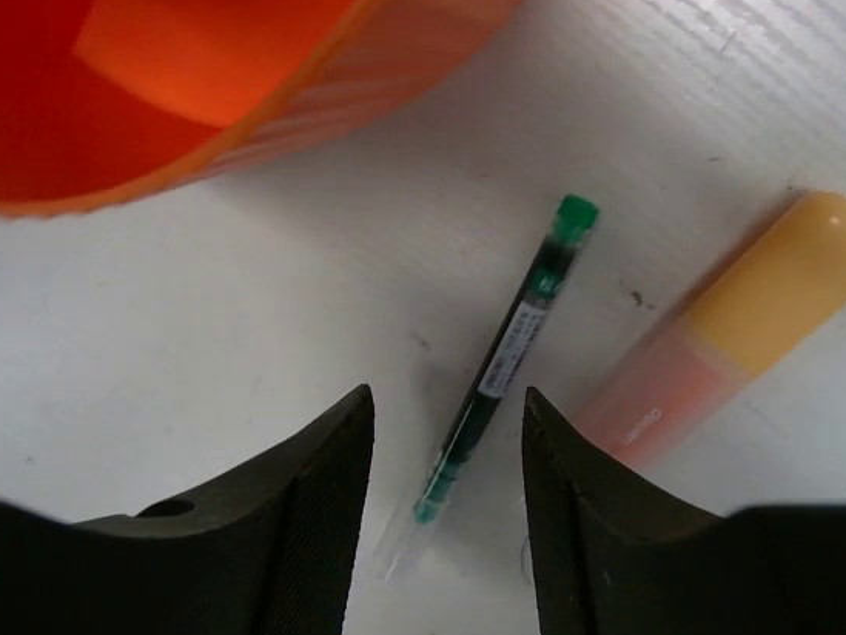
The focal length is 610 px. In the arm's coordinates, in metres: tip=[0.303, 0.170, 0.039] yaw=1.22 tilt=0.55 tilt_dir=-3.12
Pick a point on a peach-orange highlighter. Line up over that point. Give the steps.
Peach-orange highlighter: at (826, 248)
Where the gripper would land: (471, 358)
Gap right in the image ≈ 0.080 m
Gap up in the image ≈ 0.042 m
Image right, in the arm's axes = (cos(yaw), sin(yaw)) = (cos(1.22), sin(1.22)) = (0.344, 0.939)
Image up, in the arm's axes = (-sin(yaw), cos(yaw)) = (-0.939, 0.344)
Move = gap right × image right + gap up × image up = 0.080 × (0.344, 0.939) + 0.042 × (-0.939, 0.344) = (-0.012, 0.090) m
Target = tip + move = (0.303, 0.170) + (-0.012, 0.090) = (0.291, 0.260) m
Length of the move = √((-0.012)² + 0.090²) = 0.091 m
Lined up to begin with (within 0.02 m)? 0.091 ≥ 0.02, so no
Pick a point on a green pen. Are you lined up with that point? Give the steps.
Green pen: at (552, 264)
Where the gripper would land: (471, 358)
Gap right in the image ≈ 0.022 m
Gap up in the image ≈ 0.032 m
Image right, in the arm's axes = (cos(yaw), sin(yaw)) = (cos(1.22), sin(1.22)) = (0.344, 0.939)
Image up, in the arm's axes = (-sin(yaw), cos(yaw)) = (-0.939, 0.344)
Move = gap right × image right + gap up × image up = 0.022 × (0.344, 0.939) + 0.032 × (-0.939, 0.344) = (-0.022, 0.032) m
Target = tip + move = (0.303, 0.170) + (-0.022, 0.032) = (0.281, 0.202) m
Length of the move = √((-0.022)² + 0.032²) = 0.039 m
Lined up (within 0.02 m)? 0.039 ≥ 0.02, so no
